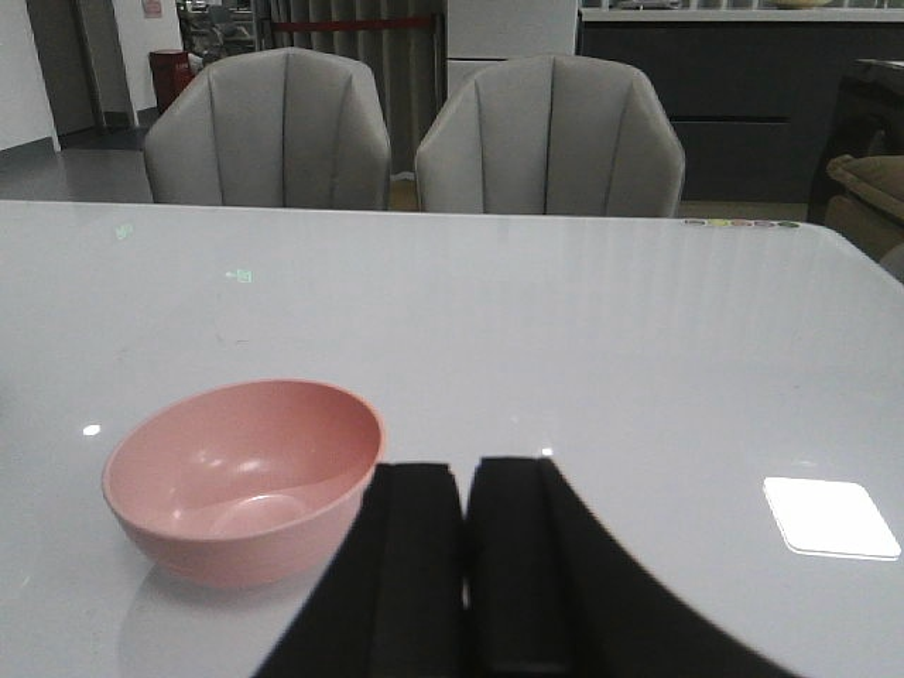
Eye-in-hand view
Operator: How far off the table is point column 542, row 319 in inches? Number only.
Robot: 0
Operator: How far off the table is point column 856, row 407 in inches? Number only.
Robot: 0
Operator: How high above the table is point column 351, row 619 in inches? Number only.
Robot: 8
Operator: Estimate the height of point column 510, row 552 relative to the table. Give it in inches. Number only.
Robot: 8
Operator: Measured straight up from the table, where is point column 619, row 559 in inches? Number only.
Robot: 8
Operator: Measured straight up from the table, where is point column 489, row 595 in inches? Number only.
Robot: 8
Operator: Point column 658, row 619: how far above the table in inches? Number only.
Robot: 8
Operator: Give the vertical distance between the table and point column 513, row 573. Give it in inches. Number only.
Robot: 8
